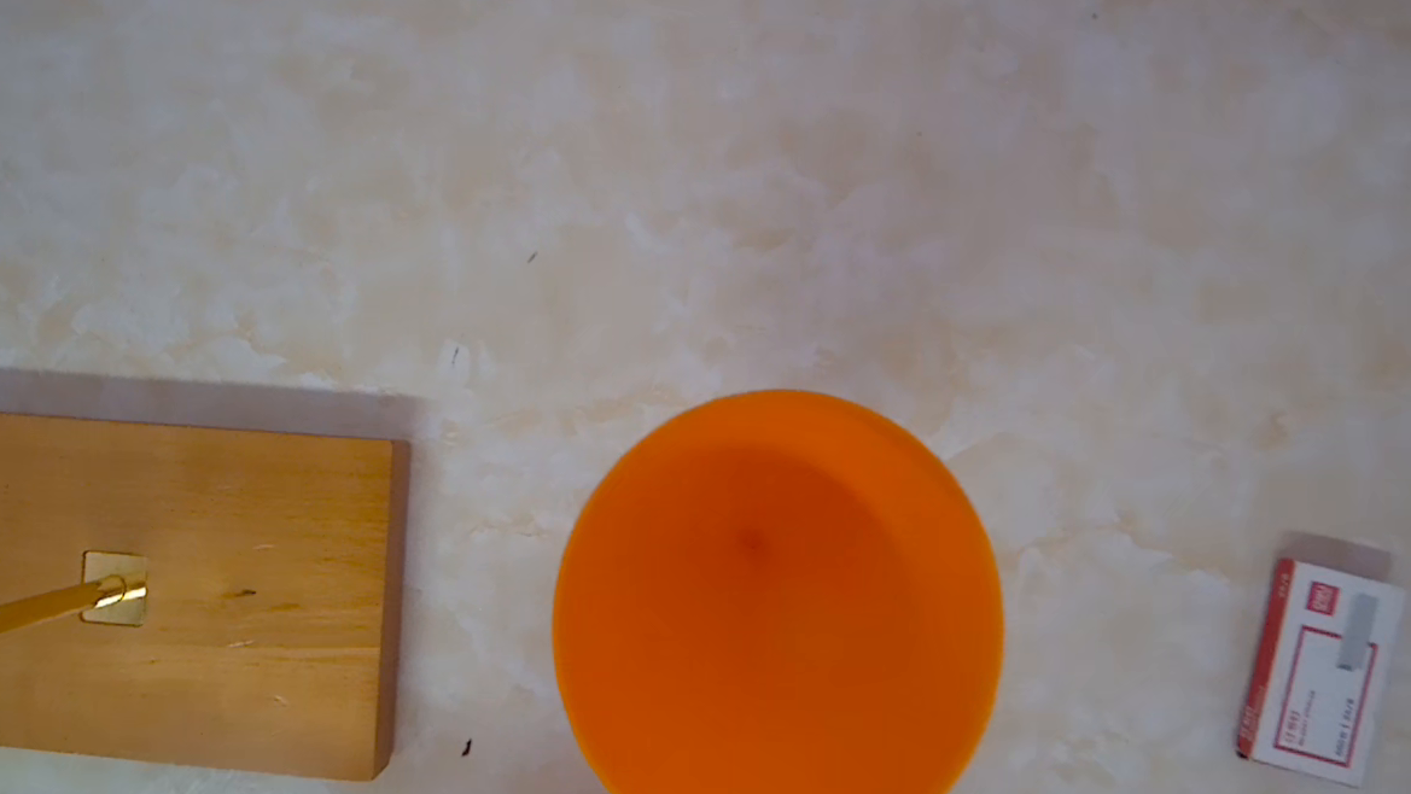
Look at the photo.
How far does the red-and-white box extend at its longest?
[A] 6.9 centimeters [B] 48.3 centimeters [C] 25.2 centimeters [D] 13.2 centimeters
-> A
Give the depth of the red-and-white box relative to the camera.
[A] 59.5 centimeters [B] 14.3 centimeters [C] 29.2 centimeters [D] 121.2 centimeters
-> C
